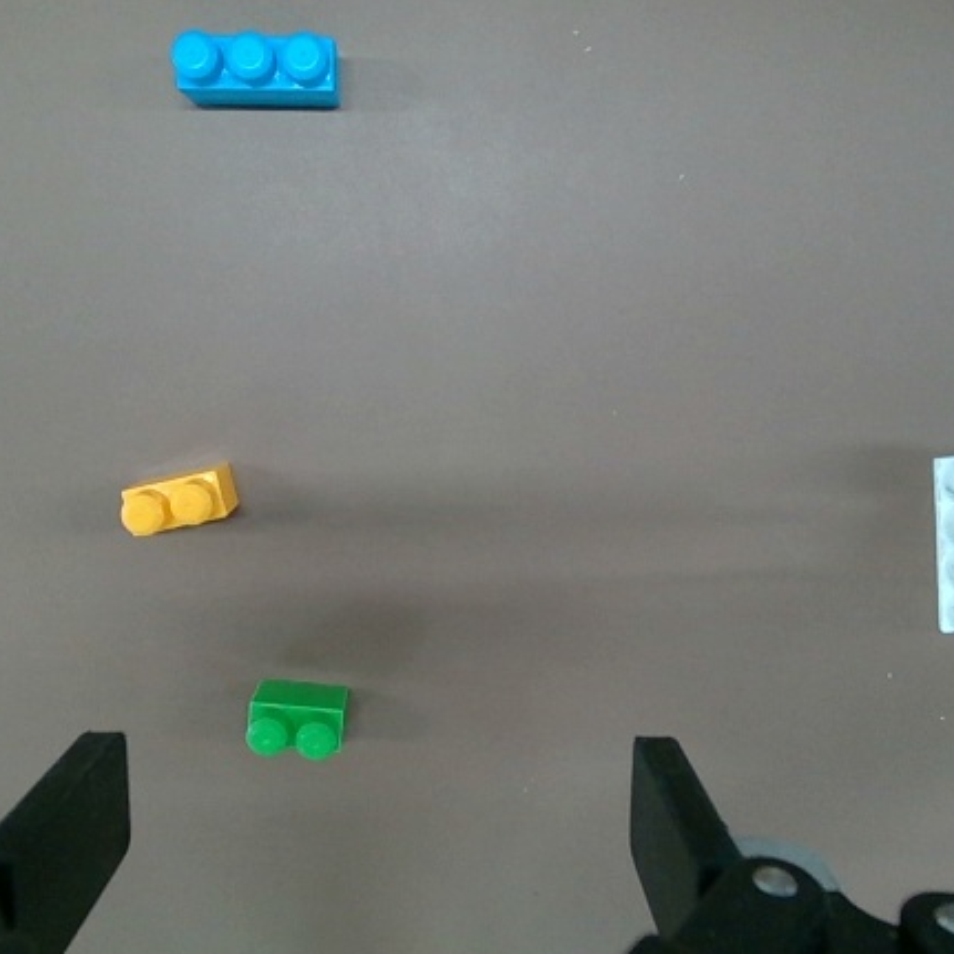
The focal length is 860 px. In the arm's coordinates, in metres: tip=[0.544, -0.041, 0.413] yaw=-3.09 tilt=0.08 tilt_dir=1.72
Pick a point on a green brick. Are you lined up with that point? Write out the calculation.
Green brick: pixel (302, 716)
Where the gripper would land: (418, 420)
Offset right in the picture: about -0.081 m
Offset up in the picture: about -0.187 m
Picture right, in the arm's axes = (cos(yaw), sin(yaw)) = (cos(-3.09), sin(-3.09)) = (-0.999, -0.052)
Picture up, in the arm's axes = (-sin(yaw), cos(yaw)) = (0.052, -0.999)
Move = offset right * picture right + offset up * picture up = -0.081 * (-0.999, -0.052) + (-0.187) * (0.052, -0.999) = (0.071, 0.191) m
Target = tip + move = (0.544, -0.041) + (0.071, 0.191) = (0.615, 0.150) m
Distance to move = sqrt(0.071^2 + 0.191^2) = 0.204 m
Lined up (within 0.02 m)? 0.204 >= 0.02, so no
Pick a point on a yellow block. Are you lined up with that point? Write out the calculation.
Yellow block: pixel (158, 505)
Where the gripper would land: (418, 420)
Offset right in the picture: about -0.162 m
Offset up in the picture: about -0.042 m
Picture right, in the arm's axes = (cos(yaw), sin(yaw)) = (cos(-3.09), sin(-3.09)) = (-0.999, -0.052)
Picture up, in the arm's axes = (-sin(yaw), cos(yaw)) = (0.052, -0.999)
Move = offset right * picture right + offset up * picture up = -0.162 * (-0.999, -0.052) + (-0.042) * (0.052, -0.999) = (0.160, 0.050) m
Target = tip + move = (0.544, -0.041) + (0.160, 0.050) = (0.704, 0.009) m
Distance to move = sqrt(0.160^2 + 0.050^2) = 0.168 m
Lined up (within 0.02 m)? 0.168 >= 0.02, so no
